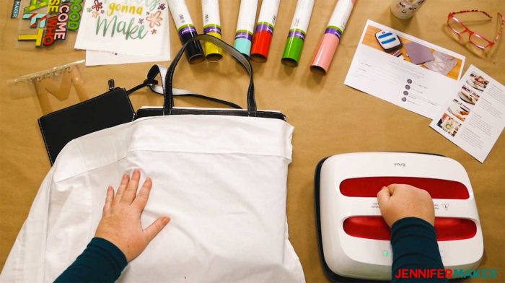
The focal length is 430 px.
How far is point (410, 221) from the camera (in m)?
0.741
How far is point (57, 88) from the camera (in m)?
0.968
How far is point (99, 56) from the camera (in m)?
0.999
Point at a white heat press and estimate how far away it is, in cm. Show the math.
Position in the image: (366, 224)
Opposite edges: (316, 213), (476, 209)
Size in pixels = √((476 - 316)² + (213 - 209)²) = 160 px
True size ≈ 29.7 cm
Distance = focal length · true size / size in pixels = 430 · 29.7 / 160 = 79.8 cm
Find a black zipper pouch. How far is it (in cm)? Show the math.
Position in the image: (85, 119)
Opposite edges: (42, 137), (129, 99)
Size in pixels = √((129 - 42)² + (137 - 99)²) = 95 px
True size ≈ 20.2 cm
Distance = focal length · true size / size in pixels = 430 · 20.2 / 95 = 91.4 cm
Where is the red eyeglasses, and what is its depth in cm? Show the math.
Position in the image: (472, 34)
Opposite edges: (447, 20), (498, 37)
Size in pixels = √((498 - 447)² + (37 - 20)²) = 54 px
True size ≈ 12.8 cm
Distance = focal length · true size / size in pixels = 430 · 12.8 / 54 = 101.9 cm
